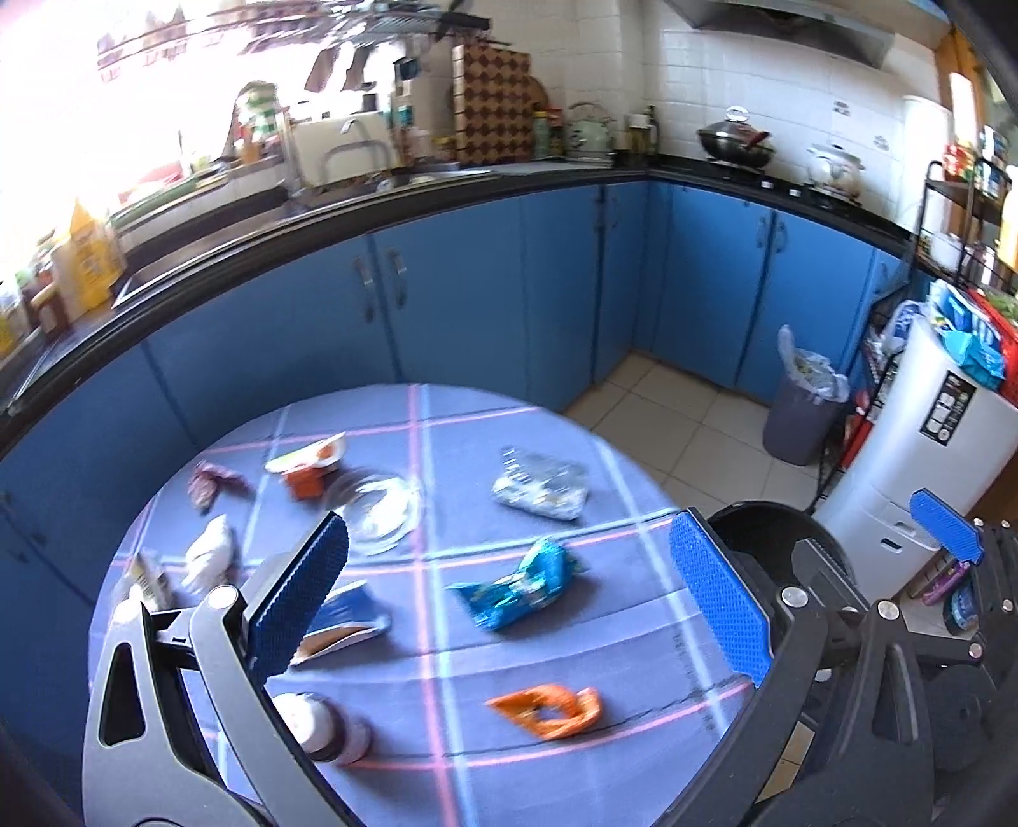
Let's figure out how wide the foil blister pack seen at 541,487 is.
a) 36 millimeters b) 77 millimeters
b) 77 millimeters
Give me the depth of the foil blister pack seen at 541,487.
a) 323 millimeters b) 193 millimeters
a) 323 millimeters
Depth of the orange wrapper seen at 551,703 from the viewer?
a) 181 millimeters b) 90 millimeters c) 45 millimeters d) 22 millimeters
a) 181 millimeters
